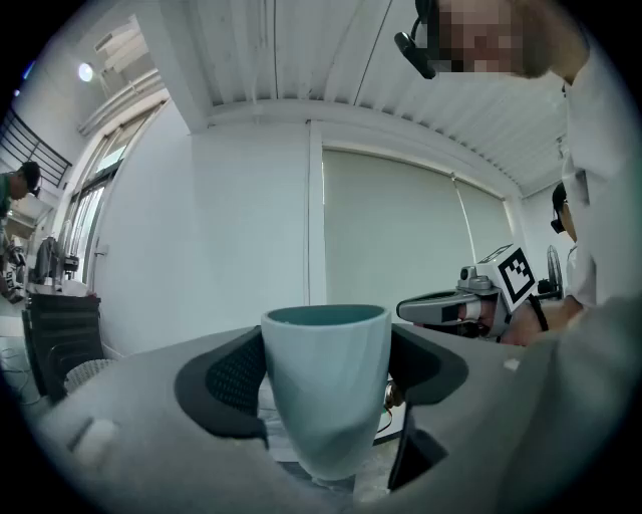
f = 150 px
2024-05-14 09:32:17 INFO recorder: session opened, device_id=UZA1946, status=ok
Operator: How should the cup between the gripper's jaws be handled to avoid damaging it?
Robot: Grip it gently and keep it upright
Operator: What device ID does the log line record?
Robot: The device ID is UZA1946.
Operator: Depth to the teal cup near (326, 387), please. Measure in centimeters. Digits only.
Robot: 5.5
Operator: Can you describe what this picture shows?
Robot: A fisheye view from a gripper shows a cup between its jaws in a bright white room, with people nearby and a hand-held device bearing a black-and-white marker on the right.
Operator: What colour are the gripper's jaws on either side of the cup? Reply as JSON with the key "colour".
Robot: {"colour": "black"}
